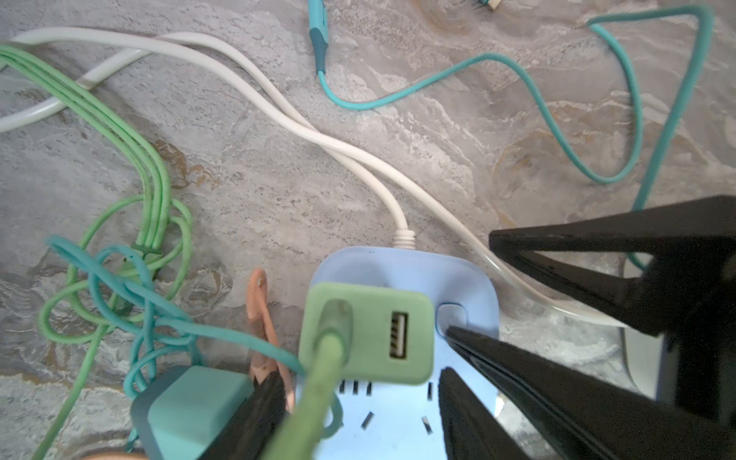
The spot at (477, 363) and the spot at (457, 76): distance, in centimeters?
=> 16.3
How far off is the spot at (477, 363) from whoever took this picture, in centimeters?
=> 11.2
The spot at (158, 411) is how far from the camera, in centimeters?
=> 10.6
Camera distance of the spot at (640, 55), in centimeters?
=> 18.4
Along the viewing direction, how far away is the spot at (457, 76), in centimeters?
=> 17.2
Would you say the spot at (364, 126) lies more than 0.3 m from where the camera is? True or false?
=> False
